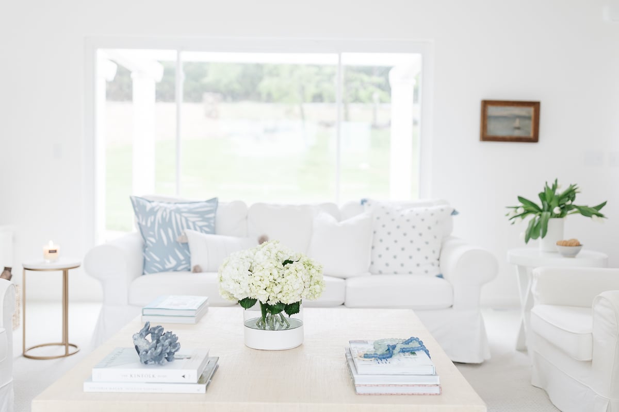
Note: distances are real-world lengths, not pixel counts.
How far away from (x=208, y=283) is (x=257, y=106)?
2.11m

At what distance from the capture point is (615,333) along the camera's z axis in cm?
231

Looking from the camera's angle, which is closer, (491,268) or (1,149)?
(491,268)

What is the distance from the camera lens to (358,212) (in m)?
3.90

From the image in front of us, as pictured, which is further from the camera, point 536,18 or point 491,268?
point 536,18

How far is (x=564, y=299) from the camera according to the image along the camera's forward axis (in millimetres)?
2859

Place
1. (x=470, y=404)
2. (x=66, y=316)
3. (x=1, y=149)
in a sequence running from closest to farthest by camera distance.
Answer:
1. (x=470, y=404)
2. (x=66, y=316)
3. (x=1, y=149)

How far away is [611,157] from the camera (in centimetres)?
491

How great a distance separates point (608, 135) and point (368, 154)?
6.39 feet

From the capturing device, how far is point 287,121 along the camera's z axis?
504 centimetres

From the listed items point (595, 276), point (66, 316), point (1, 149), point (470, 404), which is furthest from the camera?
point (1, 149)

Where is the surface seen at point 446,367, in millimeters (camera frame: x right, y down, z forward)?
(441, 520, 1935)

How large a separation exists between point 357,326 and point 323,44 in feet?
9.97

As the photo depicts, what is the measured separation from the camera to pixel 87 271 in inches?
131

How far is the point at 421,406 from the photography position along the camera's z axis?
164 centimetres

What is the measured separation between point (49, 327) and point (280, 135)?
2.30 metres

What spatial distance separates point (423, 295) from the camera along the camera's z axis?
335cm

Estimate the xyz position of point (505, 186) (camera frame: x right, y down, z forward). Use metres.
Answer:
(1.60, -0.16, 4.92)

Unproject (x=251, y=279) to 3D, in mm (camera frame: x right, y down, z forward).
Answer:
(-191, 244, 2002)

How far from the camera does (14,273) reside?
481 cm

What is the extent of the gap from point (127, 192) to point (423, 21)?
2.79 meters

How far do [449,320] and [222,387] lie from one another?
1892 millimetres
